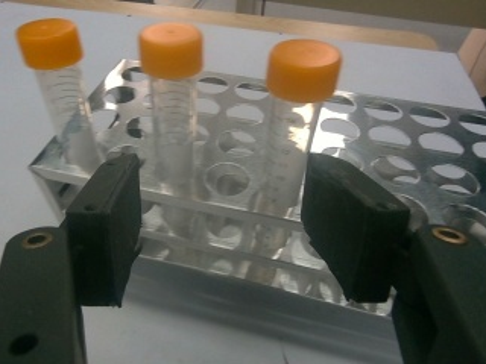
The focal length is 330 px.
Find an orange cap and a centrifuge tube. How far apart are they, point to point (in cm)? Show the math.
Orange cap: pixel (304, 61), depth ≈ 9.2 cm
Centrifuge tube: pixel (47, 35), depth ≈ 11.0 cm
Difference across the image ≈ 8.2 cm
Depth difference = 11.0 − 9.2 = 1.8 cm
Straight-line distance = √(difference across the image² + depth difference²) = √(8.2² + 1.8²) = 8.4 cm
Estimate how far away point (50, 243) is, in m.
0.069
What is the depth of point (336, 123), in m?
0.168
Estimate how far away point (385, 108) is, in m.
0.177
